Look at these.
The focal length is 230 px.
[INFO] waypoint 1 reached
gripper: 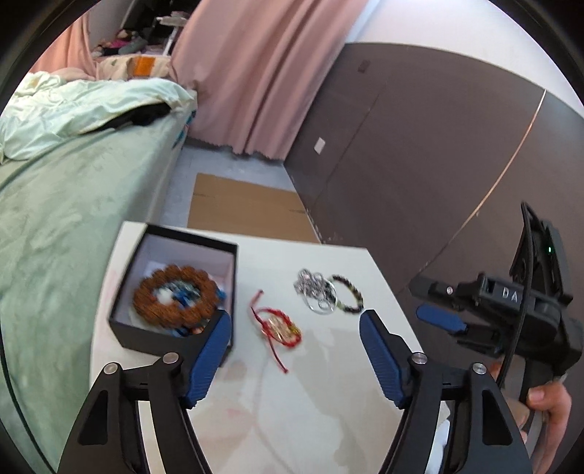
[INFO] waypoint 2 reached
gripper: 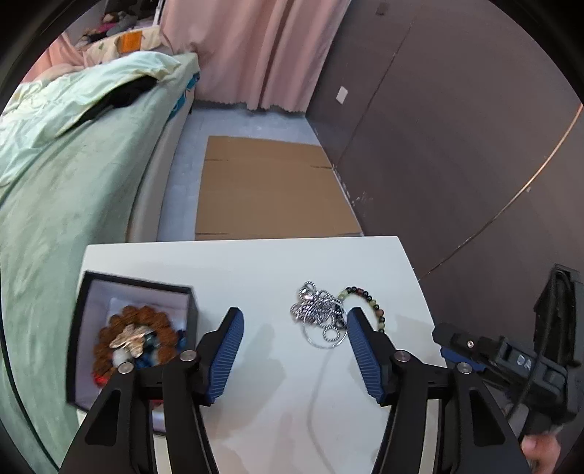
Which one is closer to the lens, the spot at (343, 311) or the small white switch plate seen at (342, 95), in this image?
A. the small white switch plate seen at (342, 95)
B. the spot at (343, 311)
B.
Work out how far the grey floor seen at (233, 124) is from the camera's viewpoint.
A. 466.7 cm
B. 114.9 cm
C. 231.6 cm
B.
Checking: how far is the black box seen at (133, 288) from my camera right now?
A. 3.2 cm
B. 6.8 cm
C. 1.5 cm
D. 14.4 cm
D.
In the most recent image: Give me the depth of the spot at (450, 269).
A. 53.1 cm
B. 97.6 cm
A.
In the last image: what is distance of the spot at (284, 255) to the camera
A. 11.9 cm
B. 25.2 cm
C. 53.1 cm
B.
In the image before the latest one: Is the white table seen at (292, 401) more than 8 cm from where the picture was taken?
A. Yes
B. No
A.
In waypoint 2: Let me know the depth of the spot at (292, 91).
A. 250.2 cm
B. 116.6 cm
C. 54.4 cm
B.
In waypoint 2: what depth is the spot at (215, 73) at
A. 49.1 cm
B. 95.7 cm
B.
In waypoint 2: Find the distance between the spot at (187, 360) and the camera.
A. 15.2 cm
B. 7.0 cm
B.
